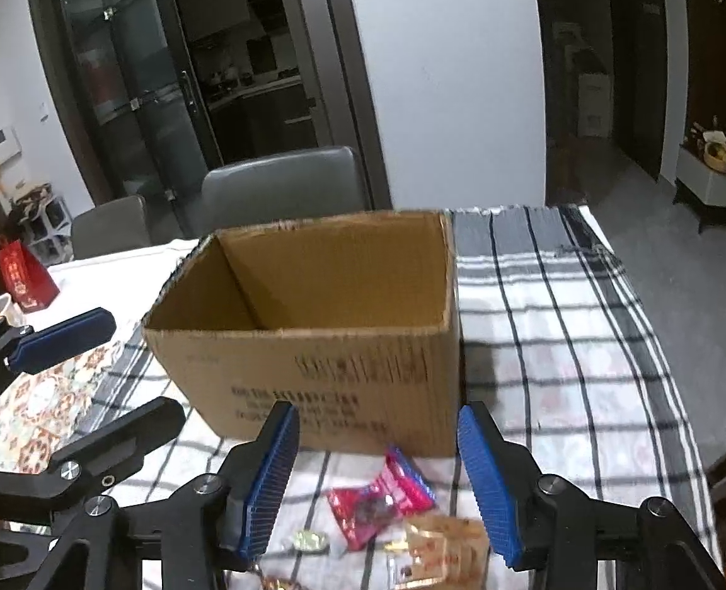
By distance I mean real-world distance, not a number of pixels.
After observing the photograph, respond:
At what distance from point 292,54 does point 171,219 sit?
2.306m

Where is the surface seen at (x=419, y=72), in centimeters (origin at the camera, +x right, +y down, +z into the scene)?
(18.0, -74.3, 113.3)

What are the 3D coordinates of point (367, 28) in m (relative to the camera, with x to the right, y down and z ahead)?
(0.006, -0.879, 1.062)

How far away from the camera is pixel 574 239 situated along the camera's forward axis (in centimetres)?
49.9

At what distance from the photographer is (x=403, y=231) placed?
332 millimetres

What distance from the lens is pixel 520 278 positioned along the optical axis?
1.503 ft

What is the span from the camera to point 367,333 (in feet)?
0.702

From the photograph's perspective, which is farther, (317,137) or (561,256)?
(317,137)

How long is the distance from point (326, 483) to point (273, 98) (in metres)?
3.462

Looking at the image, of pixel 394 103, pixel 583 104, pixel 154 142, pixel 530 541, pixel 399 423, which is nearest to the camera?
pixel 530 541

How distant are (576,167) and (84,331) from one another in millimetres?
2859

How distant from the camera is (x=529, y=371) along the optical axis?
349 millimetres

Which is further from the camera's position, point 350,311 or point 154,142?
point 154,142

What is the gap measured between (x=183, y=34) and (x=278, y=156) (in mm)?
1107

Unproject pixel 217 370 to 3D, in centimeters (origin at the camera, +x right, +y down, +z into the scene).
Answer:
(-10.7, 5.5, 26.8)

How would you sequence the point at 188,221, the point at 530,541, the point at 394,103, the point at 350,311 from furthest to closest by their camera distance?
1. the point at 188,221
2. the point at 394,103
3. the point at 350,311
4. the point at 530,541

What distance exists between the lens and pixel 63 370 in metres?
0.510

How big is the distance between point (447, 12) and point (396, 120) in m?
0.433

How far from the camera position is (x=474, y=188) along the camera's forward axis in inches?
54.06

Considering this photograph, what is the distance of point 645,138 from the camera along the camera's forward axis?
6.890ft

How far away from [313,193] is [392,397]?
0.545m

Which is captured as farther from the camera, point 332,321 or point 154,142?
point 154,142

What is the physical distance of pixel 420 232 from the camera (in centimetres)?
32.9
